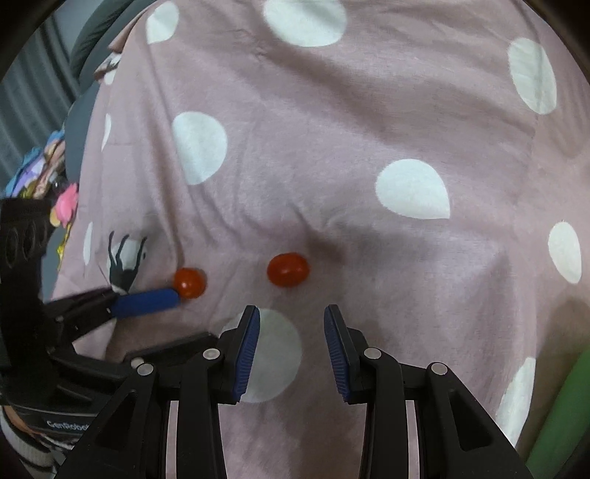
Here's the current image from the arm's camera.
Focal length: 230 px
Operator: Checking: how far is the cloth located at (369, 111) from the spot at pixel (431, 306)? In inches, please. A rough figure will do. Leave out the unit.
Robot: 6
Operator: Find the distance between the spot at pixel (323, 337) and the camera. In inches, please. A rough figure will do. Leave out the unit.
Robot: 6
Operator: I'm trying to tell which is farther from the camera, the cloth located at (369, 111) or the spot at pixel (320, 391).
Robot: cloth located at (369, 111)
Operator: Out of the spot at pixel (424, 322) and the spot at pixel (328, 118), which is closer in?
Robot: spot at pixel (424, 322)
